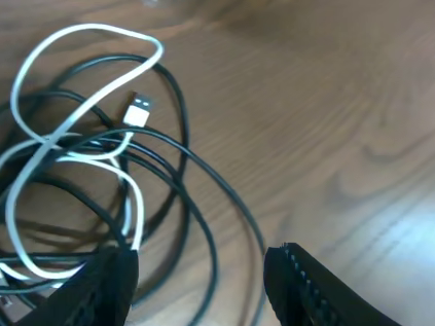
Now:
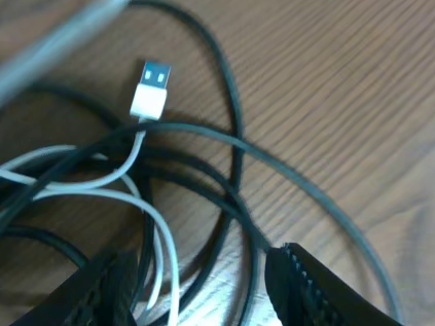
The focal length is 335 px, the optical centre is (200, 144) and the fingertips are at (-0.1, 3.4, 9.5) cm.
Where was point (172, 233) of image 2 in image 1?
[143, 197]
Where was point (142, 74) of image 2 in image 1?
[134, 99]
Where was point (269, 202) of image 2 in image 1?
[200, 191]
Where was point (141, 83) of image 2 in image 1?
[132, 105]
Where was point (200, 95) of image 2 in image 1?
[165, 120]
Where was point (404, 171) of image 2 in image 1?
[281, 188]
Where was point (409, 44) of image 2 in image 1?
[291, 116]
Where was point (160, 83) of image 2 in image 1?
[146, 107]
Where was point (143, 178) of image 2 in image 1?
[124, 161]
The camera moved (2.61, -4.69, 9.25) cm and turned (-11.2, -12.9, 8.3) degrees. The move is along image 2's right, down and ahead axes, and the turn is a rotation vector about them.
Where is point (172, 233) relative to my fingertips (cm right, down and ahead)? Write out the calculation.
In image 1: (143, 197)
Lens distortion: small
Corrected for the turn = (143, 197) rotated by (11.2, 12.9, -8.3) degrees = (223, 133)
Parallax in y = 133 - 233 = -100 px
Pixels from centre = 133 - 144 = -11 px
Depth = (focal length * move down - pixels from centre * move ahead) / parallax = (335 * (-4.69) - (-11) * 9.25) / (-100) = (-1571.15 - (-101.75)) / (-100) = -1469.4 / (-100) = 14.7 cm
Right of the camera = (x - centre x) * depth / focal length = (172 - 200) * 14.7 / 335 = -1.2 cm
Down from the camera = (y - centre y) * depth / focal length = (233 - 144) * 14.7 / 335 = 3.9 cm
Offset = (right, down, depth) - fingertips = (-1.2, 3.9, 14.7) - (-0.1, 3.4, 9.5) = (-1.1, 0.5, 5.2) cm
Between the fingers? no
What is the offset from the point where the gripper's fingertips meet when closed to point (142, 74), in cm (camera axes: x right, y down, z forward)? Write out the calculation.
In image 1: (134, 99)
Lens distortion: small
Corrected for the turn = (134, 99) rotated by (11.2, 12.9, -8.3) degrees = (198, 36)
Parallax in x = 198 - 142 = 56 px
Pixels from centre = 198 - 200 = -2 px
Depth = (focal length * move right - pixels from centre * move ahead) / parallax = (335 * 2.61 - (-2) * 9.25) / 56 = (874.35 - (-18.5)) / 56 = 892.85 / 56 = 15.9 cm
Right of the camera = (x - centre x) * depth / focal length = (142 - 200) * 15.9 / 335 = -2.8 cm
Down from the camera = (y - centre y) * depth / focal length = (74 - 144) * 15.9 / 335 = -3.3 cm
Offset = (right, down, depth) - fingertips = (-2.8, -3.3, 15.9) - (-0.1, 3.4, 9.5) = (-2.7, -6.7, 6.4) cm
Between the fingers? no
